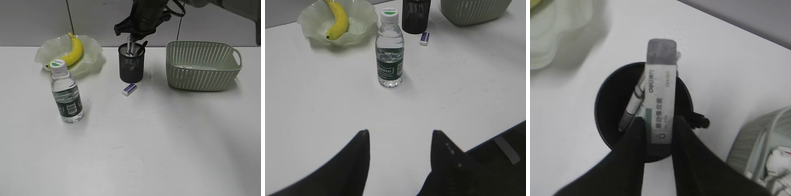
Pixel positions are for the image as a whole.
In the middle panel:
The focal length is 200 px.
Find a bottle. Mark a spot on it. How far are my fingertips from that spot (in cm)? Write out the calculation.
Where the fingertips would meet: pixel (400, 150), depth: about 12.0 cm
Bottle: pixel (390, 56), depth: about 38.1 cm
Forward = object depth - fingertip depth = 38.1 - 12.0 = 26.1 cm
Right of the fingertips: about -1.3 cm
Down from the fingertips: about -9.9 cm
Straight-line distance = sqrt(forward^2 + right^2 + down^2) = sqrt(26.1^2 + (-1.3)^2 + (-9.9)^2) = 27.9 cm
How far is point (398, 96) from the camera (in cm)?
44.0
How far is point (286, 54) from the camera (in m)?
0.525
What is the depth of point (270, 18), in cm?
58.3
